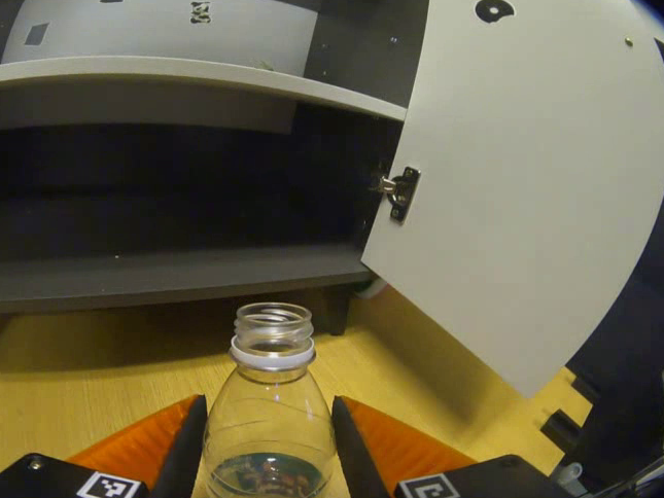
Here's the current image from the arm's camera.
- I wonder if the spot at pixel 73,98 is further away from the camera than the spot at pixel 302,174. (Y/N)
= N
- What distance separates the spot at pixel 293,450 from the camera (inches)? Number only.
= 4
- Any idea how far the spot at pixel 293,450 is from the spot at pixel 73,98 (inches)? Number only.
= 18
